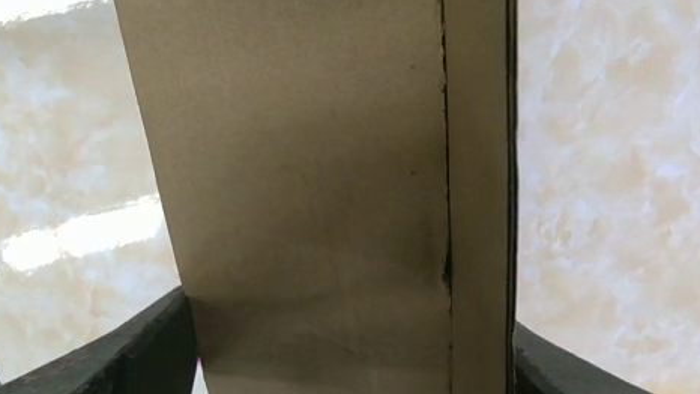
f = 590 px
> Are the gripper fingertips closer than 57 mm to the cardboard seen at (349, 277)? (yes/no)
Yes.
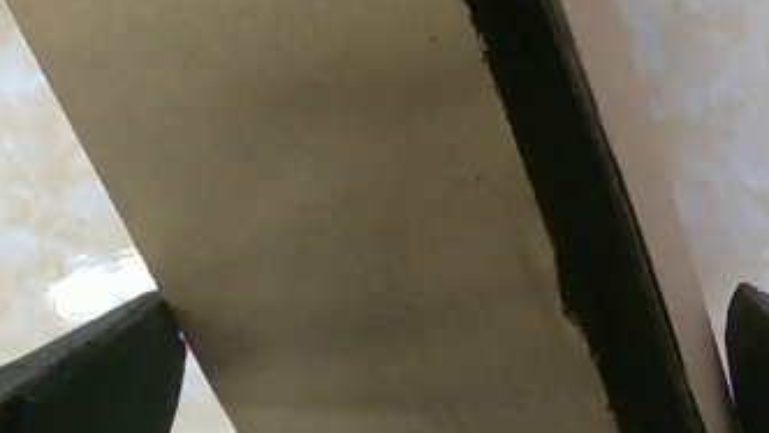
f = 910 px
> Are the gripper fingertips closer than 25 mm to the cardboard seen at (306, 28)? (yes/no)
No.
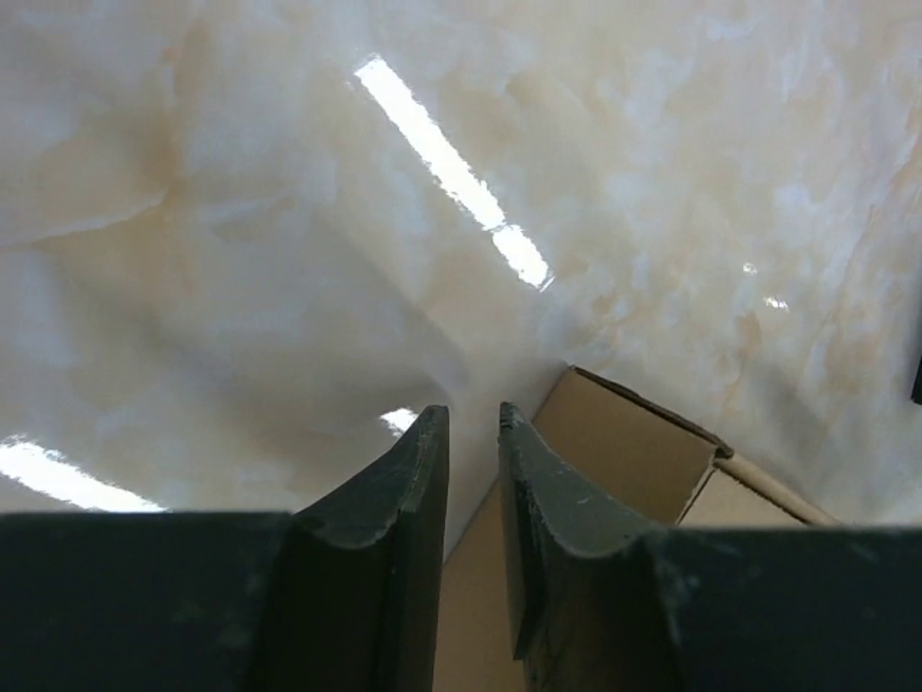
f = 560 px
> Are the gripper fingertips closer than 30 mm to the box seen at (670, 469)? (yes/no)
No.
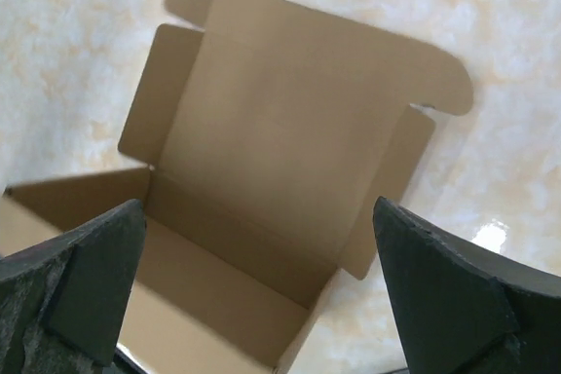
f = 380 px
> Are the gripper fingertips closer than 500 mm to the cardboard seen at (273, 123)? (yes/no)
Yes.
